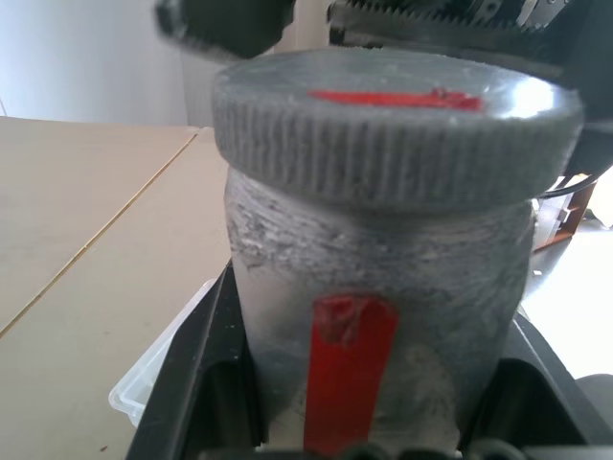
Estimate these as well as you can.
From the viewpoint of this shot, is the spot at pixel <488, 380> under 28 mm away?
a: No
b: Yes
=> a: No
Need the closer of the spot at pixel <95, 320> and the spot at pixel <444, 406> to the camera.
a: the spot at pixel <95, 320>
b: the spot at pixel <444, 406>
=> b: the spot at pixel <444, 406>
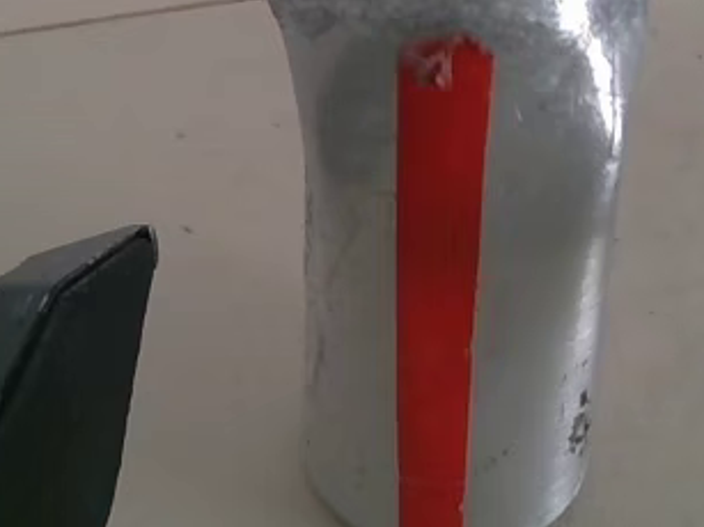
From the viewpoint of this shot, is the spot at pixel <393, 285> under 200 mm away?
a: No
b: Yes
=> b: Yes
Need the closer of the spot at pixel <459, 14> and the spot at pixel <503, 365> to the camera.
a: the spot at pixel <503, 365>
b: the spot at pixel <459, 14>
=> b: the spot at pixel <459, 14>
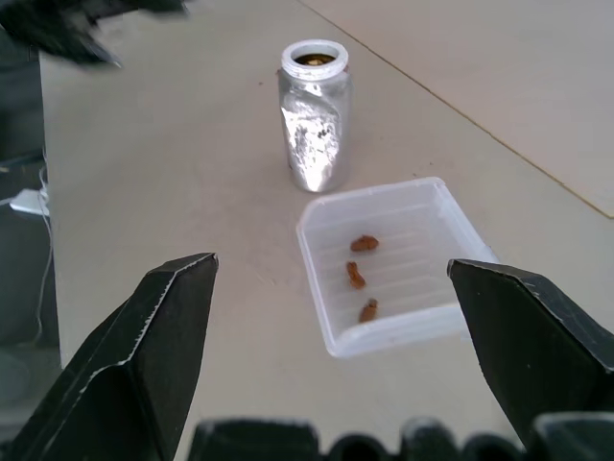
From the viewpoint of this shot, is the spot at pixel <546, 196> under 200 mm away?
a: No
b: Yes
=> a: No
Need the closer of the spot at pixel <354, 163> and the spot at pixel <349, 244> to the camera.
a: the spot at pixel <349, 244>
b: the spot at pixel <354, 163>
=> a: the spot at pixel <349, 244>
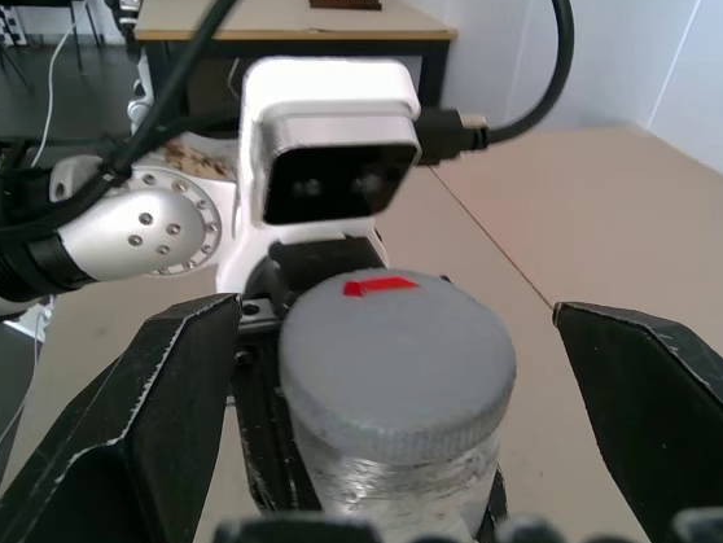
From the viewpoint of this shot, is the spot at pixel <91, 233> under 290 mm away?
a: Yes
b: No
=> a: Yes
